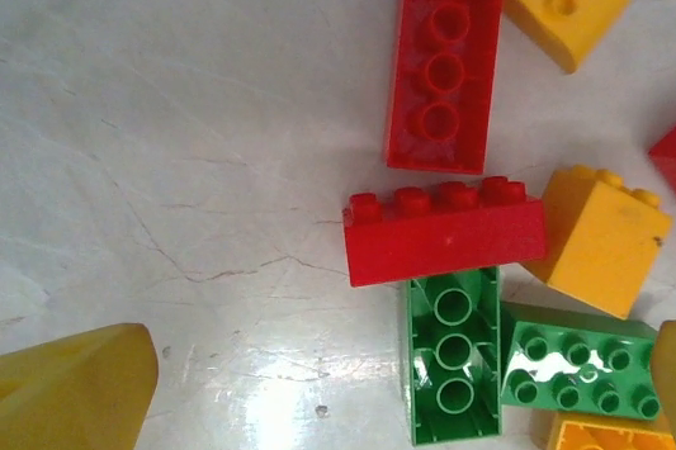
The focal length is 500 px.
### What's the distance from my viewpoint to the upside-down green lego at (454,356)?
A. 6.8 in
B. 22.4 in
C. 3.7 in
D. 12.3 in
A

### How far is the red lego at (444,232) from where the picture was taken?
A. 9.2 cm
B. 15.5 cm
B

